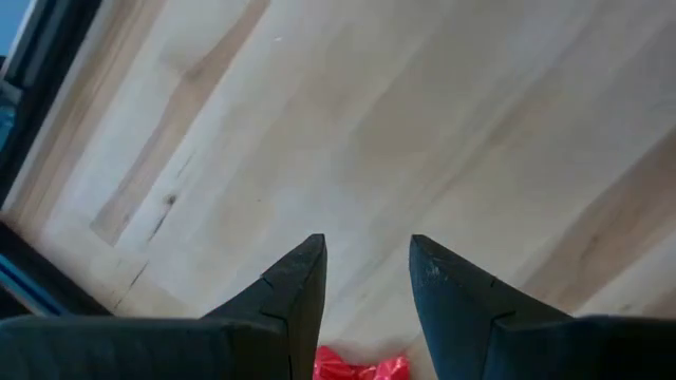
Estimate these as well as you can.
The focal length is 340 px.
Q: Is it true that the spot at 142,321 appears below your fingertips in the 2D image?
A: Yes
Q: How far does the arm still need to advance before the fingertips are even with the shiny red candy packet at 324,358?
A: Roughly 8.9 centimetres
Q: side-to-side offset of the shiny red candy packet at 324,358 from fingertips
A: Left by 2.1 centimetres
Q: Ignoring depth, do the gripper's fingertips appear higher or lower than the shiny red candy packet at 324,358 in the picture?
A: Higher
